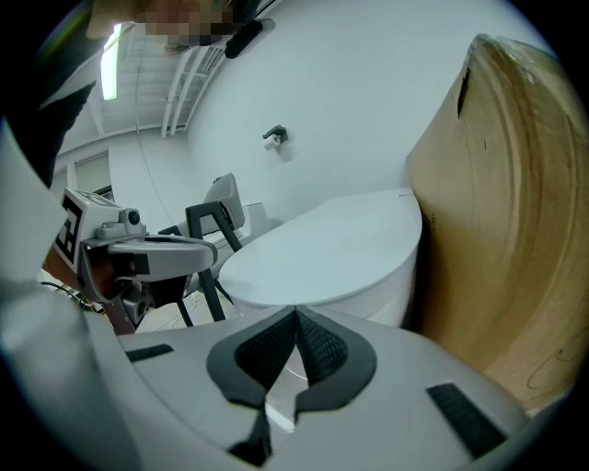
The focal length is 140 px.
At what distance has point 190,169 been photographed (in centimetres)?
210.1

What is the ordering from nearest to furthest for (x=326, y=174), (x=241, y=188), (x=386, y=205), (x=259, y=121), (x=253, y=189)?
1. (x=386, y=205)
2. (x=326, y=174)
3. (x=259, y=121)
4. (x=253, y=189)
5. (x=241, y=188)

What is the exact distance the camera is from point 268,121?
0.948m

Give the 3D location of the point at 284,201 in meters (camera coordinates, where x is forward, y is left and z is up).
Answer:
(1.182, 0.098, 0.291)

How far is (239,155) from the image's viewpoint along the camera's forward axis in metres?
1.296

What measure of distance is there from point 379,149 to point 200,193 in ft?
9.313

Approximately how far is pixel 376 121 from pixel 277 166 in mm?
789

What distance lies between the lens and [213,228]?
411mm

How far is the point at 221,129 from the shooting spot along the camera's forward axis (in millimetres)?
1315

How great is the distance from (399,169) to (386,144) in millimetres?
155

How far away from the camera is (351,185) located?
806mm

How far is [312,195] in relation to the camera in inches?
39.34

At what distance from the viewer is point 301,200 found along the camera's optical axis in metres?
1.071

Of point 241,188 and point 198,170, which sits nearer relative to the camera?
point 241,188

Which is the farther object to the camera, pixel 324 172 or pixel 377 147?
pixel 324 172

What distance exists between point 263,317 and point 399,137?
0.925 metres

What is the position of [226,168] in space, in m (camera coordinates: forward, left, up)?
(1.513, 0.856, 0.825)

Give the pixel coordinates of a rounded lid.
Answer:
[331,254]
